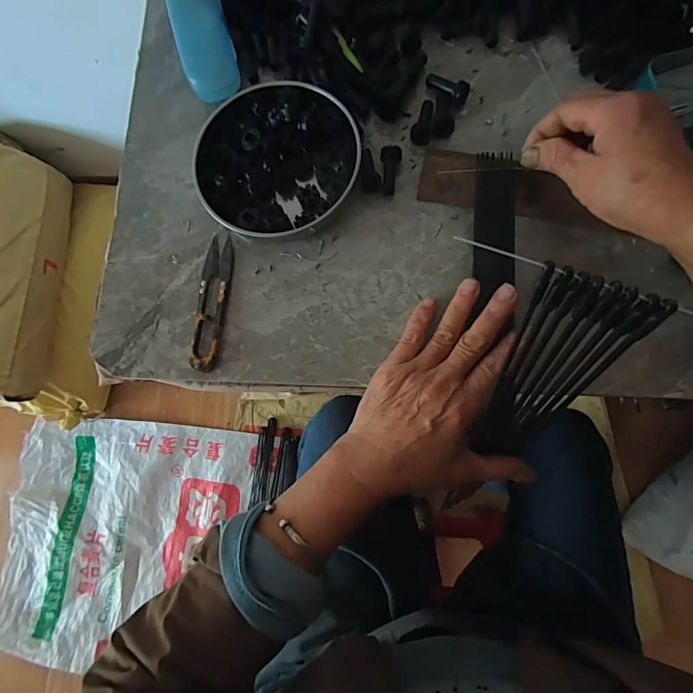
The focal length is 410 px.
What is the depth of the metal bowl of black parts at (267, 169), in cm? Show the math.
Edges: (192, 160), (361, 160)
Actual size: about 14.4 cm
Size in pixels = 361 - 192 = 169 px
Distance from the camera = focal length * actual size / size in pixels = 410 * 14.4 / 169 = 34.9 cm
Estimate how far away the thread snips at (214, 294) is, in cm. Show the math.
Edges: (227, 234), (204, 372)
Actual size: about 11.7 cm
Size in pixels = sqrt((227 - 204)^2 + (372 - 234)^2) = 140 px
Distance from the camera = focal length * actual size / size in pixels = 410 * 11.7 / 140 = 34.3 cm
